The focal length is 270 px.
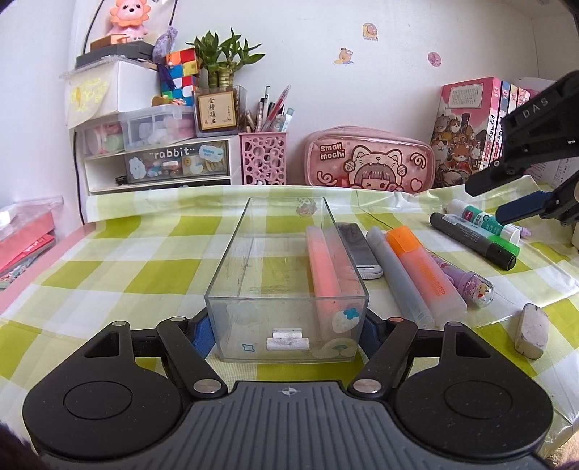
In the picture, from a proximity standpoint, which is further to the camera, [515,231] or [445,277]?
[515,231]

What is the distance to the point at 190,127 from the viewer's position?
0.369 metres

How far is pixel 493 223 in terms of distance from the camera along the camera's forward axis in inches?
10.17

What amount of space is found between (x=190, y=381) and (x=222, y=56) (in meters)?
0.477

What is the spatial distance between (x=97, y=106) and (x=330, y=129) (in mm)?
357

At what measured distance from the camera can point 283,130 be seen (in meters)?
0.399

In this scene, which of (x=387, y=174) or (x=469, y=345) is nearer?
(x=469, y=345)

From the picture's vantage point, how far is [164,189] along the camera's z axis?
12.29 inches

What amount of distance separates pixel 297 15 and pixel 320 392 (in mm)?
546

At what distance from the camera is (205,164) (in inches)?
12.79

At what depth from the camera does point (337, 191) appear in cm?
35.9

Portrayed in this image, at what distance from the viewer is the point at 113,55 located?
21.5 centimetres

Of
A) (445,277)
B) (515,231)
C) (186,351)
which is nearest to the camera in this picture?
(186,351)

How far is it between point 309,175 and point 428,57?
366mm

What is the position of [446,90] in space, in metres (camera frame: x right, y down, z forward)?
(0.314, -0.306, 0.408)

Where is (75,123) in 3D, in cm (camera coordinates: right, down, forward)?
(-27.3, -15.4, 23.9)

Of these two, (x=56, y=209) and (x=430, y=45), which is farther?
(x=56, y=209)

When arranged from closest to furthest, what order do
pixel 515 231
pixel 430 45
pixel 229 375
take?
pixel 229 375
pixel 515 231
pixel 430 45

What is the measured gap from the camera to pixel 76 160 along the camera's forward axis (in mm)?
299

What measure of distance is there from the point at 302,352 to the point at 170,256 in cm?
18.2

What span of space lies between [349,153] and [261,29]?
286 mm

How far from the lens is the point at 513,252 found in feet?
0.709

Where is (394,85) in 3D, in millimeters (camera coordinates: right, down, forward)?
(204, -303, 425)
